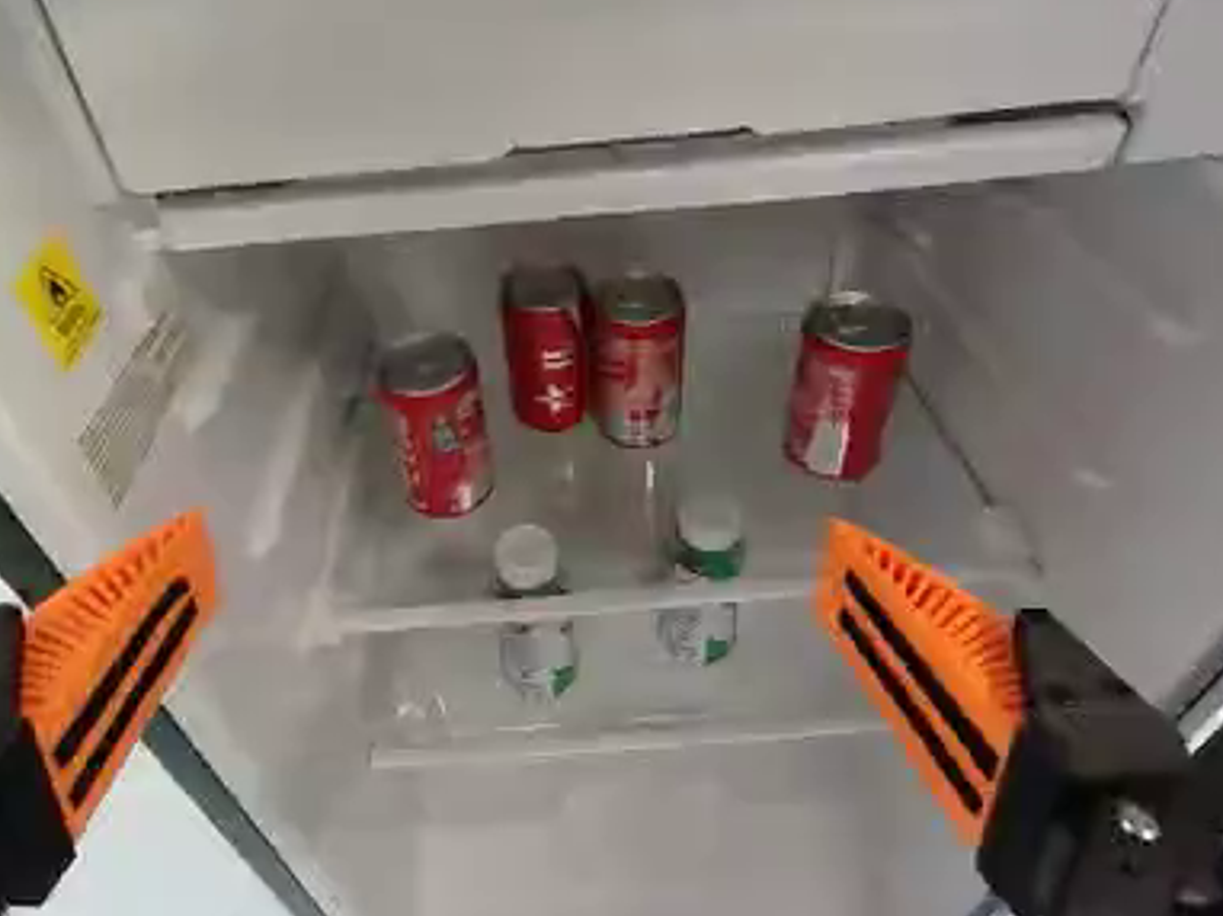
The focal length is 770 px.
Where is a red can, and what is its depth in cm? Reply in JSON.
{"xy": [850, 366], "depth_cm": 41.3}
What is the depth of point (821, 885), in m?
0.62
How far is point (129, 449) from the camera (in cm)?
26.0
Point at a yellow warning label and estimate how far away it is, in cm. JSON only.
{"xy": [52, 286], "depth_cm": 22.5}
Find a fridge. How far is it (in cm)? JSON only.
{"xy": [129, 43], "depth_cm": 21.7}
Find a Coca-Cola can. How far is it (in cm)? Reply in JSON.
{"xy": [427, 382], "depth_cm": 41.0}
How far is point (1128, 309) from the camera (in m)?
0.33
